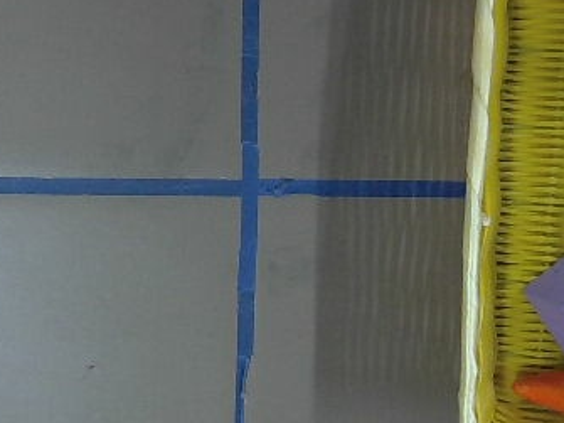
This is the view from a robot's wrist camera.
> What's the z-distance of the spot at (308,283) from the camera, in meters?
0.47
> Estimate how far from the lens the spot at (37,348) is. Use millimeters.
453
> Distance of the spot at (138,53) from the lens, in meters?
0.44
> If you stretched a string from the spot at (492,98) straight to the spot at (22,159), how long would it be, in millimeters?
258
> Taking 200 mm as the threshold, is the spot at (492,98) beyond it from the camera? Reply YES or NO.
YES
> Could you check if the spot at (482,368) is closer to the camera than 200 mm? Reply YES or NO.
NO
